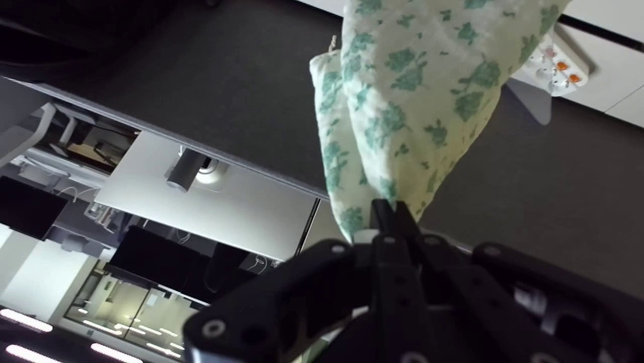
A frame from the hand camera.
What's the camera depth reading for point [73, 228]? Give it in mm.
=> 3598 mm or so.
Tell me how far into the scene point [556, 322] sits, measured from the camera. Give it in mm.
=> Approximately 104 mm.
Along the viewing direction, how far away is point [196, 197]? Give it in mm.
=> I'd say 1011 mm.
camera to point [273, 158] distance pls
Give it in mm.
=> Approximately 714 mm.
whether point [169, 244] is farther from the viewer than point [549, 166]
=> yes
